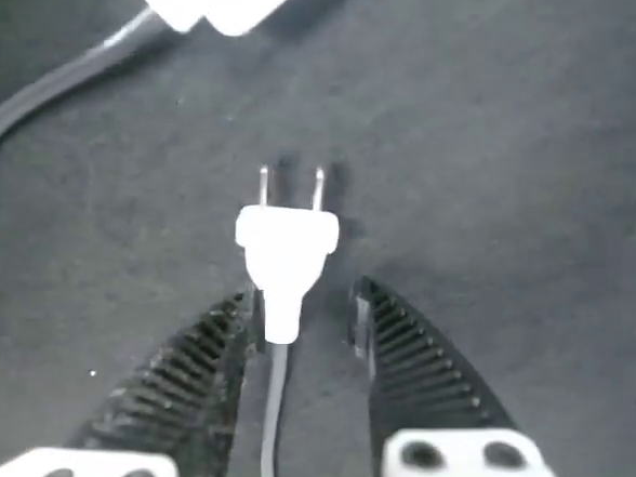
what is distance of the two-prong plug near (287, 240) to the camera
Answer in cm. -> 12.0 cm
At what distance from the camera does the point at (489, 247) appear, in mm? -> 130 mm
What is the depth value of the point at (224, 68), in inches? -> 4.3 in
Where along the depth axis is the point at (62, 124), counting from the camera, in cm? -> 11.7 cm
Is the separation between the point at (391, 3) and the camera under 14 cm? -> Yes
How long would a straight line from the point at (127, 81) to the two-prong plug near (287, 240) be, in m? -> 0.052 m
